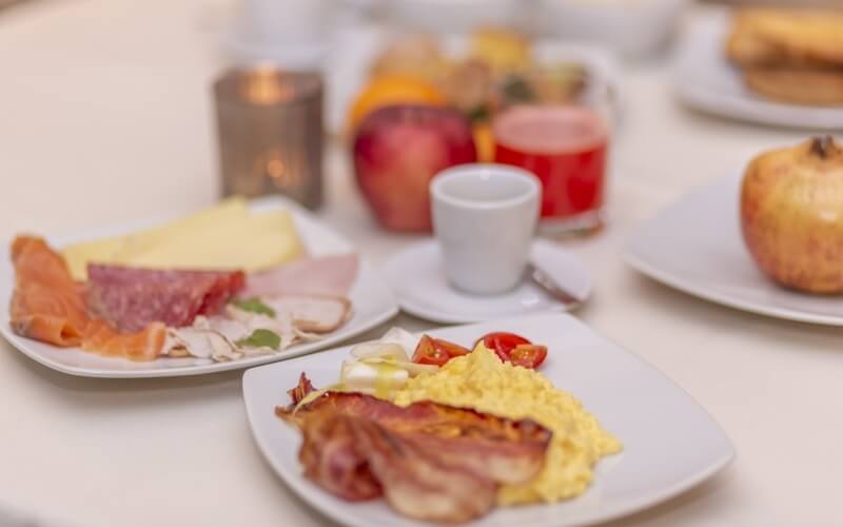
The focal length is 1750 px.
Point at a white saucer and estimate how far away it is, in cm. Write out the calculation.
Pixel: (468, 308)
Endpoints: (390, 287), (590, 285)
Size in pixels = √((590 - 390)² + (287 - 285)²) = 200 px
Physical size ≈ 11.8 cm
Depth = focal length × physical size / size in pixels = 1750 × 11.8 / 200 = 103.2 cm
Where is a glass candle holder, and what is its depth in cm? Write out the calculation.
Pixel: (271, 133)
Endpoints: (256, 67), (285, 194)
Size in pixels = √((285 - 256)² + (194 - 67)²) = 130 px
Physical size ≈ 8.6 cm
Depth = focal length × physical size / size in pixels = 1750 × 8.6 / 130 = 115.8 cm
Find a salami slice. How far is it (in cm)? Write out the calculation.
Pixel: (156, 295)
Endpoints: (86, 297), (244, 282)
Size in pixels = √((244 - 86)² + (297 - 282)²) = 159 px
Physical size ≈ 8.8 cm
Depth = focal length × physical size / size in pixels = 1750 × 8.8 / 159 = 96.9 cm
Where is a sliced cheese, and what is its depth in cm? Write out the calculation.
Pixel: (199, 241)
Endpoints: (64, 256), (296, 233)
Size in pixels = √((296 - 64)² + (256 - 233)²) = 233 px
Physical size ≈ 14.0 cm
Depth = focal length × physical size / size in pixels = 1750 × 14.0 / 233 = 105.2 cm
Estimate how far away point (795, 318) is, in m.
0.970
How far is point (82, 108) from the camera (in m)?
1.341
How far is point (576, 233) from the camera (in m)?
1.116
